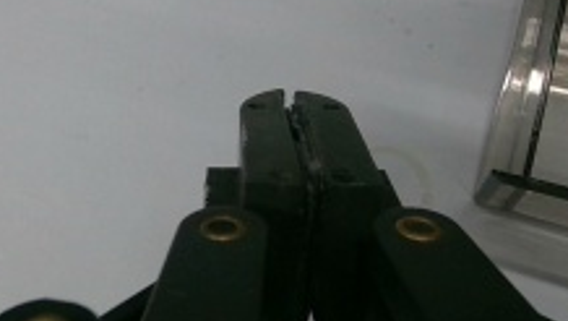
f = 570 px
Depth estimate for pixel [69, 277], please.
[A] 37 cm
[B] 16 cm
[C] 24 cm
[D] 10 cm
=> [B] 16 cm
What's the distance to pixel [538, 9] from the camera position?
[A] 15 cm
[B] 10 cm
=> [A] 15 cm
Along the viewing direction, how far away is pixel [113, 189]?
[A] 8 cm
[B] 16 cm
[C] 11 cm
[D] 5 cm
=> [B] 16 cm
How far back from the lens is pixel [92, 137]?
[A] 17 cm
[B] 27 cm
=> [A] 17 cm
Let me check the distance from pixel [113, 189] to pixel [92, 137]. A rough figure will do.
=> 2 cm.
Which is closer to where the photo was taken from, pixel [311, 233] or pixel [543, 71]?
[A] pixel [543, 71]
[B] pixel [311, 233]
=> [B] pixel [311, 233]
